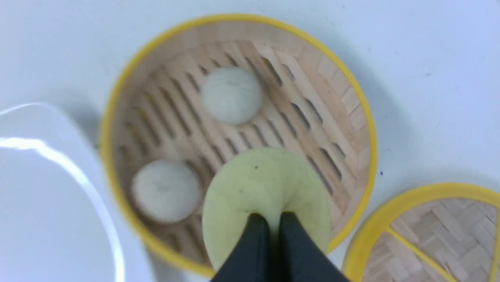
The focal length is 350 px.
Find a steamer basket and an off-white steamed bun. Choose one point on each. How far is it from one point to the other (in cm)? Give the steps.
Steamer basket: pixel (313, 120), depth ~ 33.2 cm
Off-white steamed bun: pixel (231, 89), depth ~ 29.6 cm
Offset across the image ~ 7.8 cm
Depth offset = 33.2 - 29.6 = 3.6 cm
Total distance = sqrt(offset across the image**2 + depth offset**2) = sqrt(7.8**2 + 3.6**2) = 8.6 cm
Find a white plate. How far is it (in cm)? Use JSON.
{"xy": [70, 242], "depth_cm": 31.5}
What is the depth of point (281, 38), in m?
0.32
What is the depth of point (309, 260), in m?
0.08
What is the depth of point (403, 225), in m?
0.32
